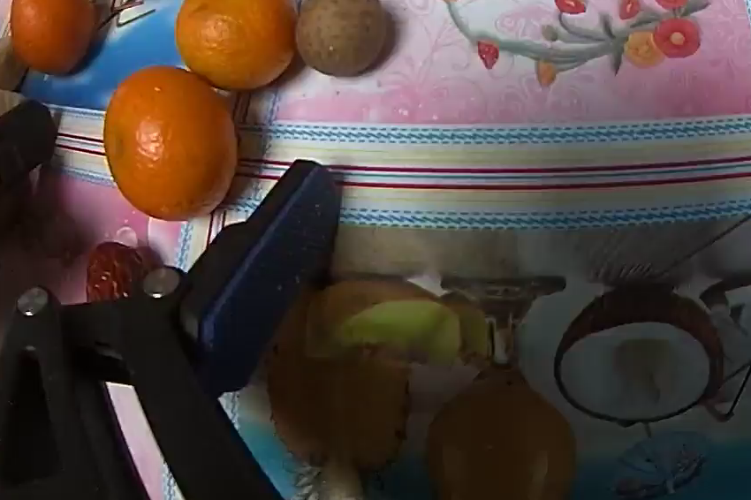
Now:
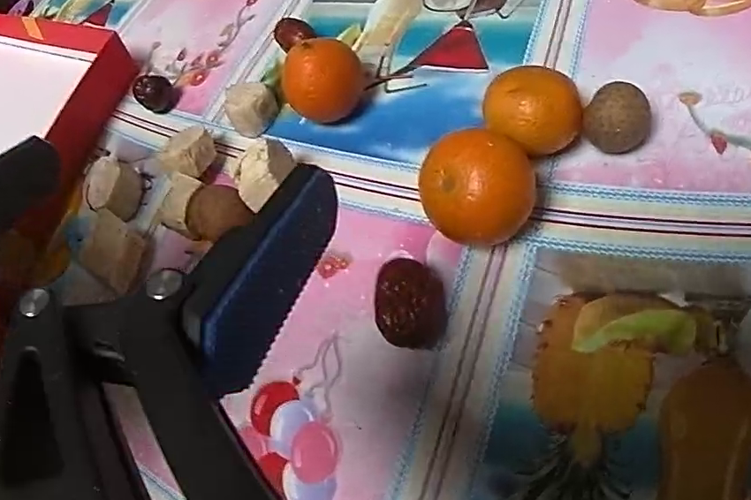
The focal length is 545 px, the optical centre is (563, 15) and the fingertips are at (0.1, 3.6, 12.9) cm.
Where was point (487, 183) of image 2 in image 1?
[163, 138]
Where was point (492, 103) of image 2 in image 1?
[181, 30]
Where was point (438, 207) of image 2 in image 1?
[116, 173]
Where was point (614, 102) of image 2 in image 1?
[323, 10]
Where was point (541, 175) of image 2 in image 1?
[259, 114]
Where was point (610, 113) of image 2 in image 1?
[319, 26]
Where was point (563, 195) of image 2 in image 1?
[284, 140]
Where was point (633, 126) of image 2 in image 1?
[353, 41]
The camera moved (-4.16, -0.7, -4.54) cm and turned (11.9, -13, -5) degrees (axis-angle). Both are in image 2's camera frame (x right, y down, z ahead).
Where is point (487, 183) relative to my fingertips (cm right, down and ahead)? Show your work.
Match in image 1: (163, 138)
Lens distortion: too large to triangulate
Estimated depth ≈ 13.6 cm
Right of the camera ≈ -2.0 cm
Down from the camera ≈ 4.4 cm
Offset = (right, down, depth) - fingertips = (-2.0, 4.4, 13.6) - (0.1, 3.6, 12.9) = (-2.1, 0.8, 0.7) cm
If I closed now, would that point be between the fingertips? maybe
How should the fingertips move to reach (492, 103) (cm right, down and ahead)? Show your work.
Match in image 1: (181, 30)
Lens distortion: too large to triangulate
Estimated depth ≈ 16.0 cm
Right of the camera = (x - centre x) × depth / focal length = (492 - 563) × 16.0 / 545 = -2.1 cm
Down from the camera = (y - centre y) × depth / focal length = (103 - 15) × 16.0 / 545 = 2.6 cm
Offset = (right, down, depth) - fingertips = (-2.1, 2.6, 16.0) - (0.1, 3.6, 12.9) = (-2.2, -1.0, 3.1) cm
If I closed now, would that point be between the fingertips? no
